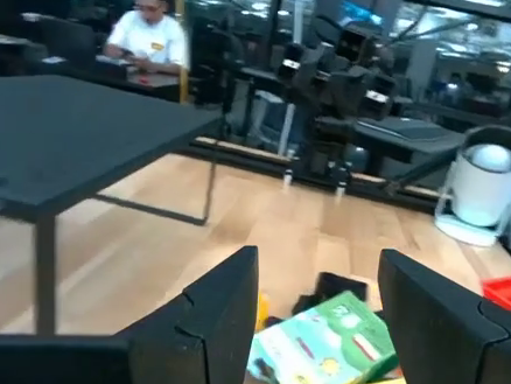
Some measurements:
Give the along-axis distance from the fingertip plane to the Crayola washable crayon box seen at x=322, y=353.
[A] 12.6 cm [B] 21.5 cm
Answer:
[A]
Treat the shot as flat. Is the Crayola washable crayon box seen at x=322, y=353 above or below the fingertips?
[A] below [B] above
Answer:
[A]
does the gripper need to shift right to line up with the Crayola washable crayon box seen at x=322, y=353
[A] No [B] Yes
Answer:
[B]
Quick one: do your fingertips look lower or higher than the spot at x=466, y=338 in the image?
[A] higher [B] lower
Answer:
[A]
